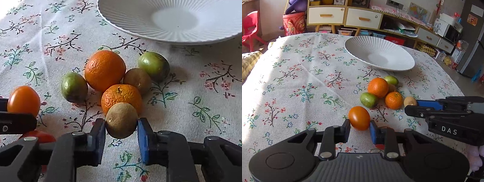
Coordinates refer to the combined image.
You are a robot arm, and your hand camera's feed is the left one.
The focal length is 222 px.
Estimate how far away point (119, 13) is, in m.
0.282
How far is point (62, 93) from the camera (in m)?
0.212
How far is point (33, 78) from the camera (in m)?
0.246
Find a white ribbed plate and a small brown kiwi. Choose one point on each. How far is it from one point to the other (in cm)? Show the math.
White ribbed plate: at (227, 9), depth: about 27.5 cm
Small brown kiwi: at (121, 120), depth: about 13.4 cm
Difference across the image: about 18.9 cm
Depth difference = 27.5 - 13.4 = 14.1 cm
Straight-line distance = sqrt(difference across the image^2 + depth difference^2) = sqrt(18.9^2 + 14.1^2) = 23.6 cm
